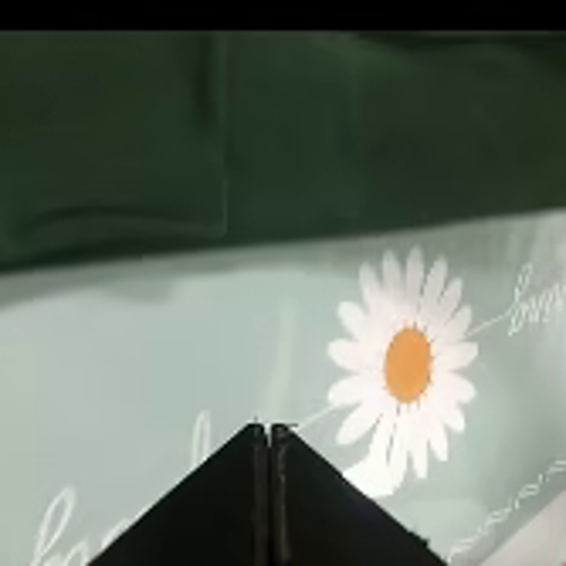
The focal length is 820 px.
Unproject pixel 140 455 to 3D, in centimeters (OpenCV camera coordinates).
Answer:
(-5.6, 6.8, 31.8)

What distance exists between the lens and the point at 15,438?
28.4 centimetres

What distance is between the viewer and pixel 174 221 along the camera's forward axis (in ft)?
1.088

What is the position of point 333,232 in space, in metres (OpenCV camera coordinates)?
(0.024, -0.024, 0.394)

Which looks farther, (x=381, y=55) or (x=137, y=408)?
(x=381, y=55)

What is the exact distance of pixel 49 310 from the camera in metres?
0.294

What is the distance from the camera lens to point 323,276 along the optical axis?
15.31 inches

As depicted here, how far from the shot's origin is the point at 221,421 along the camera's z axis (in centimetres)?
34.5

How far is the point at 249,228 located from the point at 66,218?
88mm

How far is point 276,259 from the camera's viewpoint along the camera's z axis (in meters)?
0.368

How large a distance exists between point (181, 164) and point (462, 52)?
0.702ft

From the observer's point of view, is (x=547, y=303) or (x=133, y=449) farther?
(x=547, y=303)

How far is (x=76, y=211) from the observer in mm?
302

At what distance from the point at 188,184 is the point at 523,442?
0.287m

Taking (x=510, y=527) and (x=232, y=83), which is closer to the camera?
(x=232, y=83)

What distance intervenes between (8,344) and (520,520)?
0.348m

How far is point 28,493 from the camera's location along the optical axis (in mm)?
287

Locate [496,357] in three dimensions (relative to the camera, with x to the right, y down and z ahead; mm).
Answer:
(127, 44, 484)

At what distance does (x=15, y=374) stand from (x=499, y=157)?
0.325m

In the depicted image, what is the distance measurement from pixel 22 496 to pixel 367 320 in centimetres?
19.2

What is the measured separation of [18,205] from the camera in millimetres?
287
